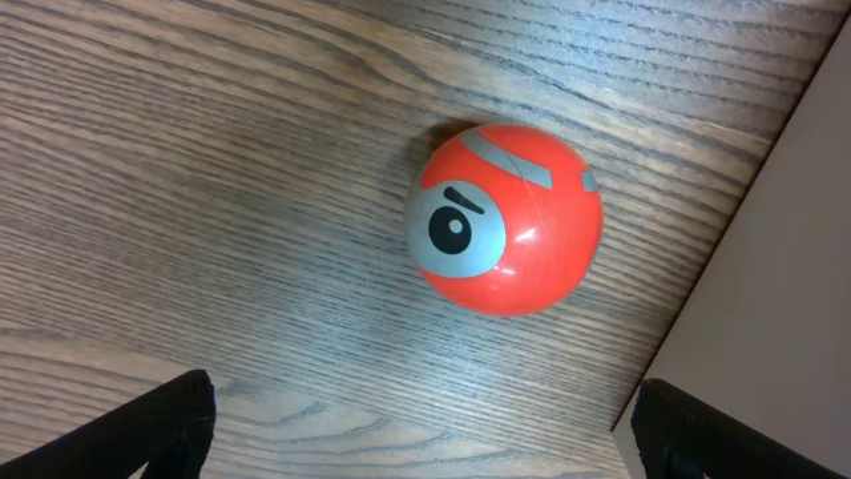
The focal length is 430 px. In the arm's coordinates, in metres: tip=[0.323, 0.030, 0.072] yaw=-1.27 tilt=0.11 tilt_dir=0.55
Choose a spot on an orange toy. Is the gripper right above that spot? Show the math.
Orange toy: pixel (503, 212)
Going straight down, the gripper lands at: (431, 255)
Offset right in the image ≈ 0.019 m
Offset up in the image ≈ 0.034 m
Image right, in the arm's axes = (cos(yaw), sin(yaw)) = (cos(-1.27), sin(-1.27)) = (0.296, -0.955)
Image up, in the arm's axes = (-sin(yaw), cos(yaw)) = (0.955, 0.296)
Move = offset right * image right + offset up * image up = 0.019 * (0.296, -0.955) + 0.034 * (0.955, 0.296) = (0.038, -0.008) m
Target = tip + move = (0.323, 0.030) + (0.038, -0.008) = (0.361, 0.022) m
Length of the move = sqrt(0.038^2 + (-0.008)^2) = 0.039 m
Lined up (within 0.02 m)? 0.039 >= 0.02, so no
